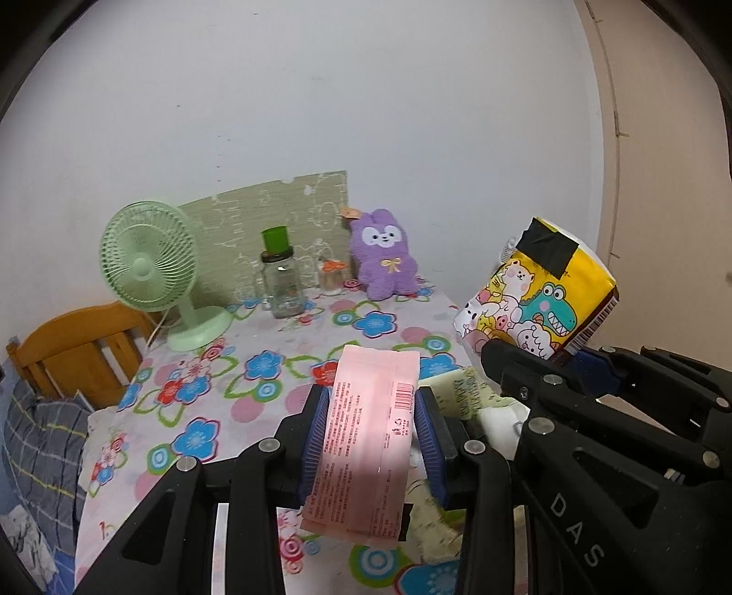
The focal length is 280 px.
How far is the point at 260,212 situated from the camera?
601 millimetres

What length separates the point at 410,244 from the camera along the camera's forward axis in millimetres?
742

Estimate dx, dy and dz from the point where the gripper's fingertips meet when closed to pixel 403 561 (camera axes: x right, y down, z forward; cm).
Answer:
(3.2, 18.7, 5.5)

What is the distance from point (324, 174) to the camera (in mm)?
600

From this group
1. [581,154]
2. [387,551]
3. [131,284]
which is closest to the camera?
[387,551]

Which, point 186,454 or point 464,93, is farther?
point 464,93

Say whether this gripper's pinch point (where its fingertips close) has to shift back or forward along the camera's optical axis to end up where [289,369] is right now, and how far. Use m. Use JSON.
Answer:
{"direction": "forward", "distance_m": 0.313}

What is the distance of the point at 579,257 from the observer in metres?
0.085

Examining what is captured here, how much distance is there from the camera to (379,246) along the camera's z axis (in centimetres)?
60.7

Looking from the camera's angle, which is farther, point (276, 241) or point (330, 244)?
point (330, 244)

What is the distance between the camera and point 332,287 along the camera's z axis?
66.2 cm

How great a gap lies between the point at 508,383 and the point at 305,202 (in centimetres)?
64.0

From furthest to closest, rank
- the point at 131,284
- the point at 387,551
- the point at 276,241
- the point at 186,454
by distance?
the point at 276,241 > the point at 131,284 > the point at 186,454 > the point at 387,551

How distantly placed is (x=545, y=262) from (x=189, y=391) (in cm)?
51.1

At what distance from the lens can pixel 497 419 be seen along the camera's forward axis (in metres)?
0.258

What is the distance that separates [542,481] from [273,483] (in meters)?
0.067

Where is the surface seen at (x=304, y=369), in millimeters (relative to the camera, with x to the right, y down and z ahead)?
(-104, 80, 440)

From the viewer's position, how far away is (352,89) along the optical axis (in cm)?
50.5

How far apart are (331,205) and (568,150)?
0.896m

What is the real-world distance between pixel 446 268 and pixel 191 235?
0.674 m

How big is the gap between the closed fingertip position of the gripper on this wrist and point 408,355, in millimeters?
27

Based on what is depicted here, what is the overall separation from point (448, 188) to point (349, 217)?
0.292 metres

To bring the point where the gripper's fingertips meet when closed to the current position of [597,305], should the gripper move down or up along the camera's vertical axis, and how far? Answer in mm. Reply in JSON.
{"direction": "up", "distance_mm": 40}

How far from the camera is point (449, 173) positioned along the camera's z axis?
66.9cm

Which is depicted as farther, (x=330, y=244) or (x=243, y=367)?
(x=330, y=244)

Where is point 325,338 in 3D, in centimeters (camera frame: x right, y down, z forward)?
(-8.1, 3.3, 51.2)

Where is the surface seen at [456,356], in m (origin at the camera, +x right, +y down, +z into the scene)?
(0.141, 0.058, 0.436)
